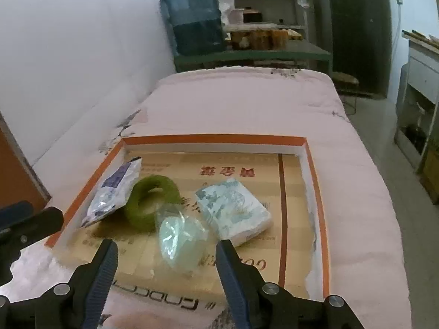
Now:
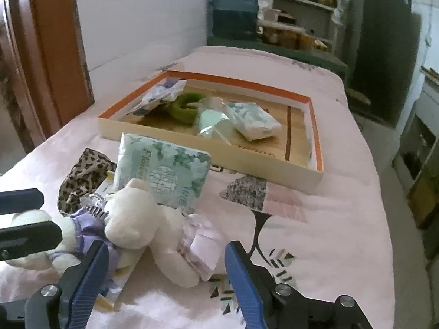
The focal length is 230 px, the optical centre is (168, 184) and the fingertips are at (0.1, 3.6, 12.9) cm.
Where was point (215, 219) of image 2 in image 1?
out of view
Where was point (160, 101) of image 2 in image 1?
[107, 212]
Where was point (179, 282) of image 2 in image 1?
out of view
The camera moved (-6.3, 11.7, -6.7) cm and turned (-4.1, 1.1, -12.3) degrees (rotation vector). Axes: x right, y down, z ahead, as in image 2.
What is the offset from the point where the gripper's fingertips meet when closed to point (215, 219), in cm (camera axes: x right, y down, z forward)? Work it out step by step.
In image 1: out of view, so can't triangulate
Estimated depth ≈ 21.5 cm
Right of the camera = (x − centre x) × depth ÷ focal length = (215 − 168) × 21.5 ÷ 230 = 4.4 cm
Down from the camera = (y − centre y) × depth ÷ focal length = (219 − 184) × 21.5 ÷ 230 = 3.3 cm
Offset = (right, down, depth) − fingertips = (4.4, 3.3, 21.5) − (0.1, 3.6, 12.9) = (4.3, -0.3, 8.6) cm
Between the fingers? no
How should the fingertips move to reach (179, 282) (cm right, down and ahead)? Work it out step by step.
In image 1: out of view, so can't triangulate
Estimated depth ≈ 15.1 cm
Right of the camera ≈ 0.7 cm
Down from the camera ≈ 6.8 cm
Offset = (right, down, depth) − fingertips = (0.7, 6.8, 15.1) − (0.1, 3.6, 12.9) = (0.6, 3.2, 2.2) cm
Between the fingers? no
